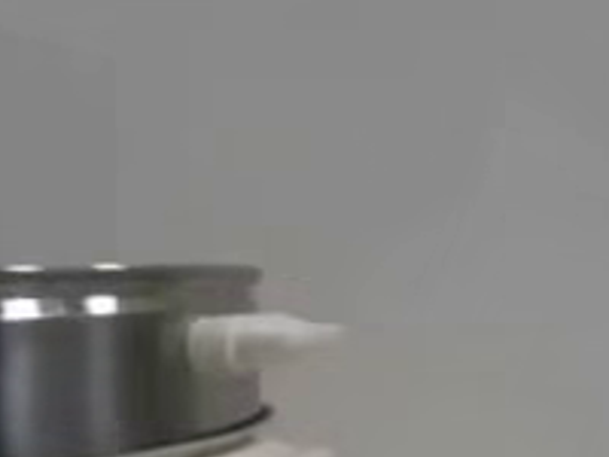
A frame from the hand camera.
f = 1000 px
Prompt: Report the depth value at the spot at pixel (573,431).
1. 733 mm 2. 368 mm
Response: 1

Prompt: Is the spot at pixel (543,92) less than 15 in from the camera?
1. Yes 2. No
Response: 2

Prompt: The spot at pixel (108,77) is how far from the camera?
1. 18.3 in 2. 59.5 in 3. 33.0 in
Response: 3

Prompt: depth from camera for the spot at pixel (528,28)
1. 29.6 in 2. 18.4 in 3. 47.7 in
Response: 1

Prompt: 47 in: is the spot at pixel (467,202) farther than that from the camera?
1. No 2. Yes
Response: 1

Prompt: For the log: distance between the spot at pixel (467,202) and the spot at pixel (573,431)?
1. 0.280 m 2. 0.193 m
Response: 2

